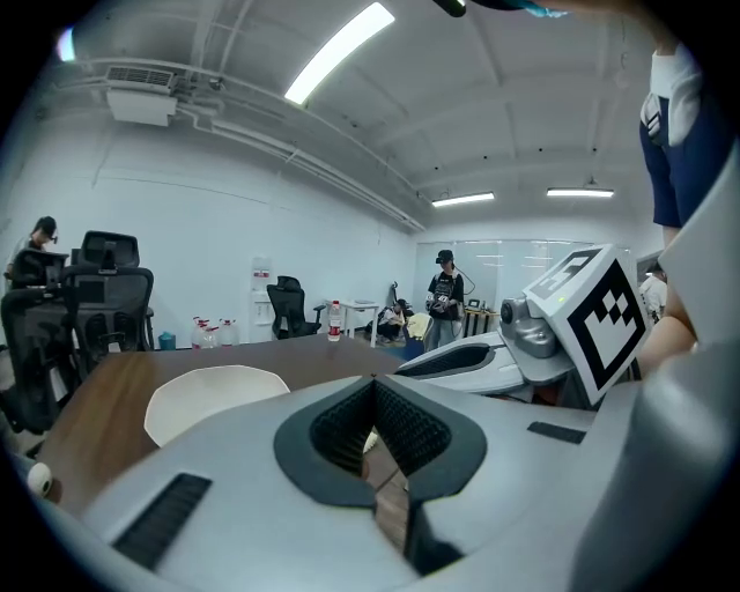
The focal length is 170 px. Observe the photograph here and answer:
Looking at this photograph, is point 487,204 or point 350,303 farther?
point 487,204

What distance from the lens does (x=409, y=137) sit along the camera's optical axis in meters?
2.751

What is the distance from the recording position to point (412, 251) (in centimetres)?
557.2

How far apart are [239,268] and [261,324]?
850 millimetres

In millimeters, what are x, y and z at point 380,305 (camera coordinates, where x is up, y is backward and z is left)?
(-341, -4481, -233)

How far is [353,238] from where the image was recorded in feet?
12.239

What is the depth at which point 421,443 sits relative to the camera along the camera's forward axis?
6.3 centimetres

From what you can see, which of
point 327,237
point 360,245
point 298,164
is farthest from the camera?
point 360,245

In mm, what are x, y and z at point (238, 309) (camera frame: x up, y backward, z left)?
(-235, -2111, 1868)

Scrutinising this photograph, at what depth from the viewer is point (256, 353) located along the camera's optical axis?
0.664 metres

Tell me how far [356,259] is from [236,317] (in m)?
2.570

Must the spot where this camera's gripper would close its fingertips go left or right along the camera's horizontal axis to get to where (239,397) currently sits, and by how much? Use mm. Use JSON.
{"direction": "left", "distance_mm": 355}

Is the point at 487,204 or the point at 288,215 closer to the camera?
the point at 288,215

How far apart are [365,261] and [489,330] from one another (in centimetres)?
343.2

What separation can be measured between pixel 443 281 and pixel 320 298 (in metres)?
2.116

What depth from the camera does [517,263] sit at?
3591 mm

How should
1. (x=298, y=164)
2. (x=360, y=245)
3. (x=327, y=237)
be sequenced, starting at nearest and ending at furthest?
(x=298, y=164) < (x=327, y=237) < (x=360, y=245)

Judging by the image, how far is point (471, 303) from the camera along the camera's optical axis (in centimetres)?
353.6

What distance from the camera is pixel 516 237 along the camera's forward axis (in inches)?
142.06

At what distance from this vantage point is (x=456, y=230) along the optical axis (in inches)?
183.60

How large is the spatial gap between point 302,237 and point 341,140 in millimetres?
2004

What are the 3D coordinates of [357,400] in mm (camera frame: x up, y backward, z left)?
(-58, -85, 8)

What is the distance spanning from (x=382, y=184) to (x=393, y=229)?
1357 millimetres

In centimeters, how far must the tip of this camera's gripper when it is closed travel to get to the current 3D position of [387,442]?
4.3

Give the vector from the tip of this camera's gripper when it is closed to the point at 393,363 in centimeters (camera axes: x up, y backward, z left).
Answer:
(-27.1, -65.1, -9.1)

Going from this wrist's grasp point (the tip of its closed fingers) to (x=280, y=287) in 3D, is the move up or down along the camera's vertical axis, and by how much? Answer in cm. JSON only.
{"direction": "up", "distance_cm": 11.7}

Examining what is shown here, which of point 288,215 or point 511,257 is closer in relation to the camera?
point 288,215
